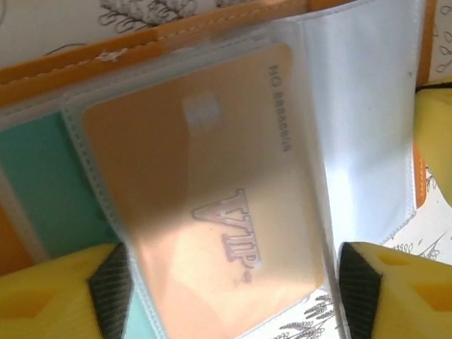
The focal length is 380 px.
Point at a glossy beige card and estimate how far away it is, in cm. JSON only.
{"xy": [198, 151], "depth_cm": 9.2}
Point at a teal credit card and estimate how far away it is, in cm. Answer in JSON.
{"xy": [34, 151], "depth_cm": 8.0}
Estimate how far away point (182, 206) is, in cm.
9.5
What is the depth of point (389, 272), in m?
0.072
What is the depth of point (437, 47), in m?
0.147
